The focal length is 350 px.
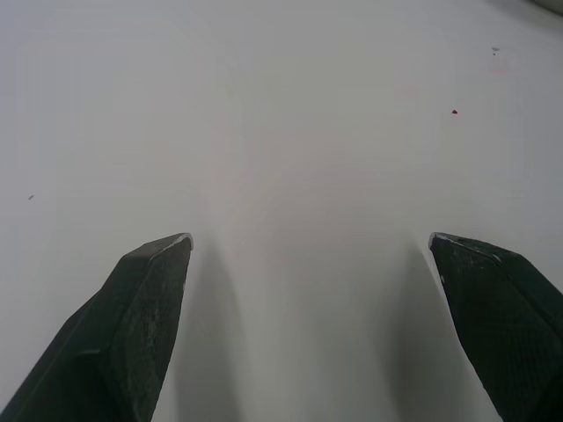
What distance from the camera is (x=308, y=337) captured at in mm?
104

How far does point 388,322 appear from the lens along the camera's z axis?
103 mm

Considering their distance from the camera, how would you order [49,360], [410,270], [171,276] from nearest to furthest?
[49,360] → [171,276] → [410,270]

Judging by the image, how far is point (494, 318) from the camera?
71 millimetres

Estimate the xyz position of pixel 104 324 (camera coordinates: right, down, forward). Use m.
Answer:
(-0.031, 0.019, 0.059)

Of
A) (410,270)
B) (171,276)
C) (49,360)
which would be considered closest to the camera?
(49,360)

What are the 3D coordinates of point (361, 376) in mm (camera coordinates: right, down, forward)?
(22, 47, 97)

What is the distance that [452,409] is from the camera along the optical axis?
90 mm

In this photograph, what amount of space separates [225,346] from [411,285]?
0.196 feet

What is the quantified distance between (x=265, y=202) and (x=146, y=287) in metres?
0.063

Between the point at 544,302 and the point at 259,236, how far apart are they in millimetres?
80

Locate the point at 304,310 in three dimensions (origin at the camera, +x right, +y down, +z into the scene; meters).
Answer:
(0.007, 0.031, 0.107)

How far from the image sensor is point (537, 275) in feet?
0.222

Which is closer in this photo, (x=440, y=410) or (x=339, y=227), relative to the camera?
(x=440, y=410)

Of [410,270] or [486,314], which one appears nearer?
[486,314]

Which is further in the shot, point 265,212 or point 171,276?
point 265,212

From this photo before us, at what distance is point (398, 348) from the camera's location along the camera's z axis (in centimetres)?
9.9

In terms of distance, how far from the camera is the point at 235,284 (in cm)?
11.3

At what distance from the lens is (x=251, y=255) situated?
0.384 feet

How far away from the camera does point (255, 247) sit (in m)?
0.118

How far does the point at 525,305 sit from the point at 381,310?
0.152 feet

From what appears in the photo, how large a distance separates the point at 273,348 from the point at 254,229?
0.131ft

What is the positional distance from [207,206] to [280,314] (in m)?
0.047
